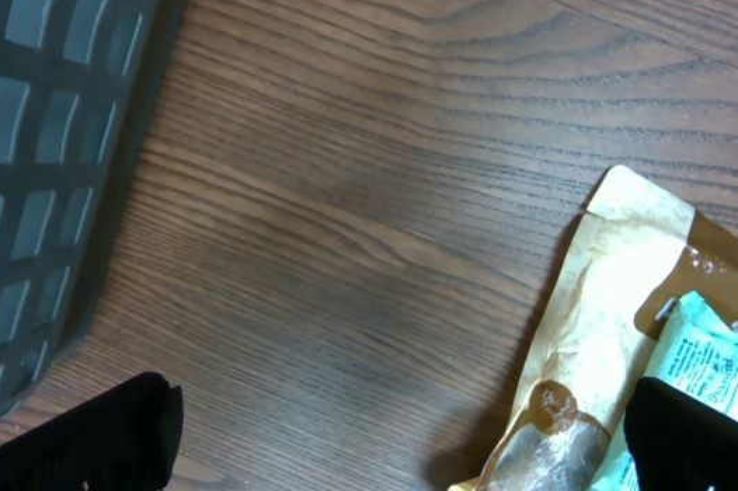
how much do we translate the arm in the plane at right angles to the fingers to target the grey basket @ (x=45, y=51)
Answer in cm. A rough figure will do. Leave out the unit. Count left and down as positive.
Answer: 11, -6
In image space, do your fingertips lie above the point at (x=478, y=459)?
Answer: yes
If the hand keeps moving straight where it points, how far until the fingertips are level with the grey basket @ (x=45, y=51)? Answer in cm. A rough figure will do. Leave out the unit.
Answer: 8
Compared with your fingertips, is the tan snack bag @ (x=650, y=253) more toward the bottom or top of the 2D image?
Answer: top
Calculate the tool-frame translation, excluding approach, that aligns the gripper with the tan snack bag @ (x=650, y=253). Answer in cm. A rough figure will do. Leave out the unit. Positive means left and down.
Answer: -12, 2
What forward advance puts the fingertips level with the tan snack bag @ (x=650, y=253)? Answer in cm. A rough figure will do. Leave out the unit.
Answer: 11
